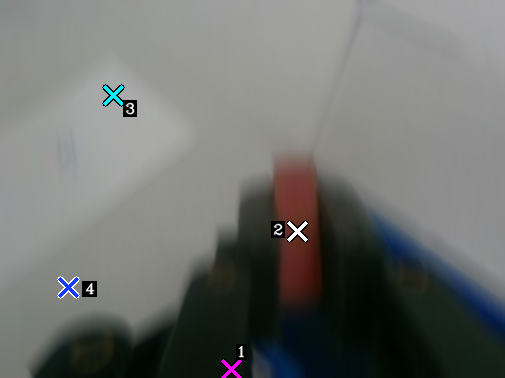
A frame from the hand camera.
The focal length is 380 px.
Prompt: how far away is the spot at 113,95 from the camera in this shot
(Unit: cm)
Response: 26.3

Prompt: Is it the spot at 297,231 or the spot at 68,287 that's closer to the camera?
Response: spot at 297,231

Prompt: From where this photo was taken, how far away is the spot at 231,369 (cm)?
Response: 5.0

